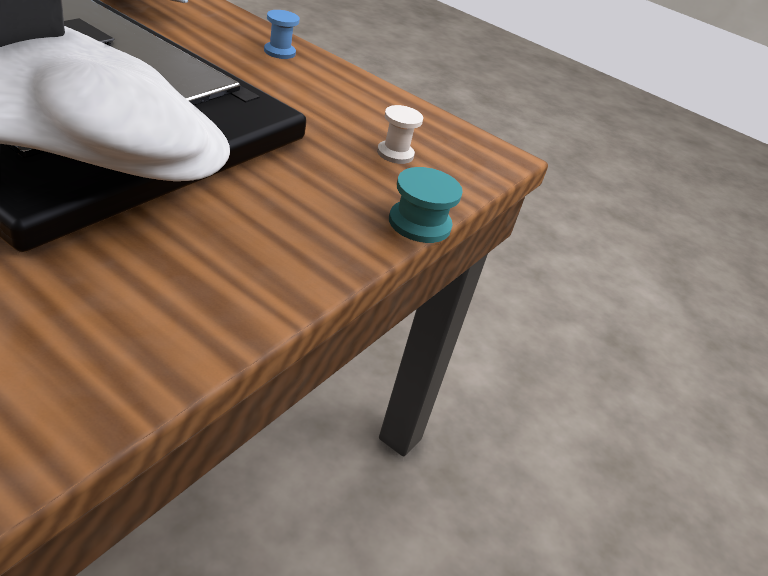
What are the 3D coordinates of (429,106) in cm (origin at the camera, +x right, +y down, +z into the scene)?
(8.4, -33.3, 130.8)

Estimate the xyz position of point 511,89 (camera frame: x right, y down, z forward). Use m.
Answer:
(0.624, -0.972, 3.489)

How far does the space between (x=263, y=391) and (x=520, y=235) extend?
1826mm

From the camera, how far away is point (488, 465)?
169.2cm

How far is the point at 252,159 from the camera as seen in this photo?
3.445ft

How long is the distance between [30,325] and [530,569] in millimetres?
1166

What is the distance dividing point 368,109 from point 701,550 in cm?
123.8

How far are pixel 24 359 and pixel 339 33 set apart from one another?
3.232m

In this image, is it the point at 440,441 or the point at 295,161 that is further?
the point at 440,441

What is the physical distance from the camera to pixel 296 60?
4.432 ft

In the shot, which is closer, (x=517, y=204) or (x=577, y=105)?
(x=517, y=204)

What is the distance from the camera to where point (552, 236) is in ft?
8.292

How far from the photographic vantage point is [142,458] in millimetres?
656

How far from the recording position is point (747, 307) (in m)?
2.420

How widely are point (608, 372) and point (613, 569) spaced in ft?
2.060

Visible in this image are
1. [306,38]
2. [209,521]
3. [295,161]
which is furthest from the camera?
[306,38]

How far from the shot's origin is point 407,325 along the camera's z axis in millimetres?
2018

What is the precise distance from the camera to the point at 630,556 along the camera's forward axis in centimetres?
157.4

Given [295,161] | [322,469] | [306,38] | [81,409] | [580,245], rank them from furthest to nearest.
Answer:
[306,38] → [580,245] → [322,469] → [295,161] → [81,409]

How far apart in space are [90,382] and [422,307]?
0.812 metres

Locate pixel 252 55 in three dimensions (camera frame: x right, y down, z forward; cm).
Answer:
(-24.6, -43.4, 133.0)

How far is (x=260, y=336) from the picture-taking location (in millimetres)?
776

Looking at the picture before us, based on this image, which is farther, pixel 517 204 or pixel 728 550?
pixel 728 550
